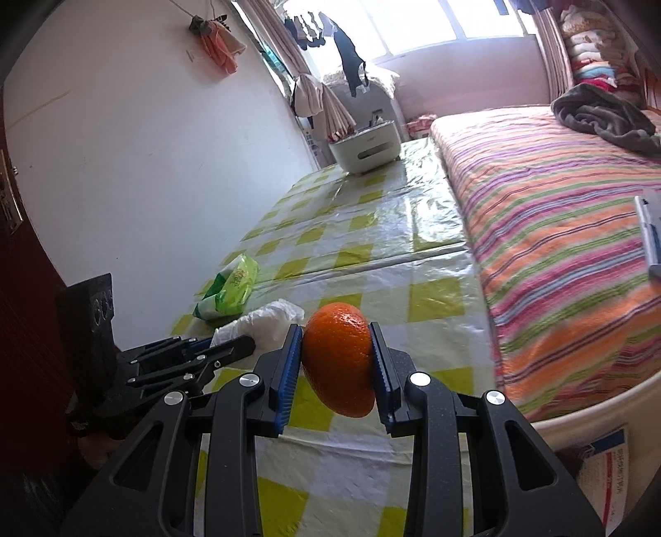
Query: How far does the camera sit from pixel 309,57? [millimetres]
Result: about 1384 millimetres
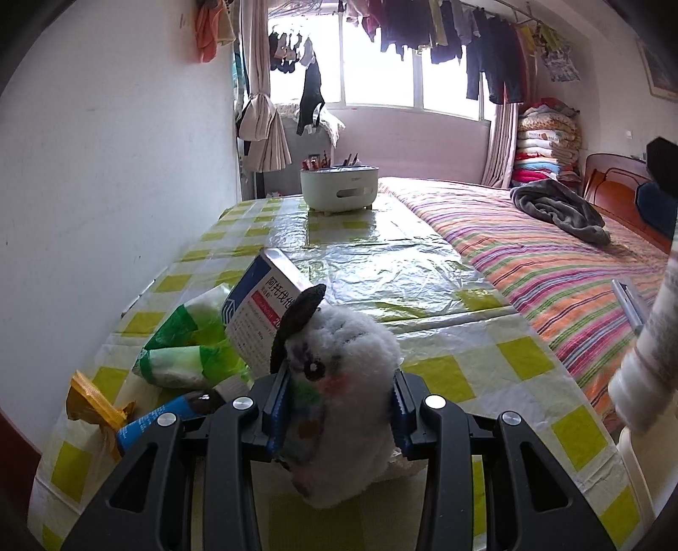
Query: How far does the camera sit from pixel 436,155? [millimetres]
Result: about 2303 millimetres
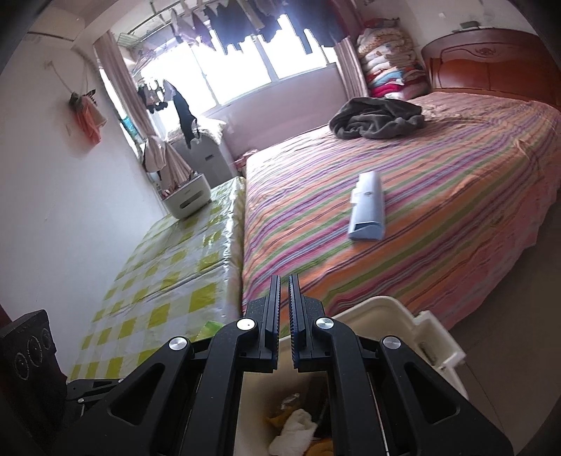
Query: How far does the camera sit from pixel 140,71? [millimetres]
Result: about 1535 millimetres
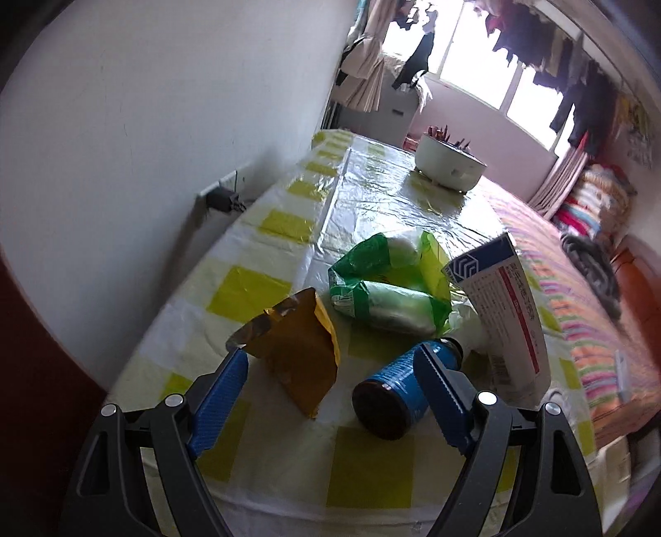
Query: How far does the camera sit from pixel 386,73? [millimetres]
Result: about 1294 millimetres
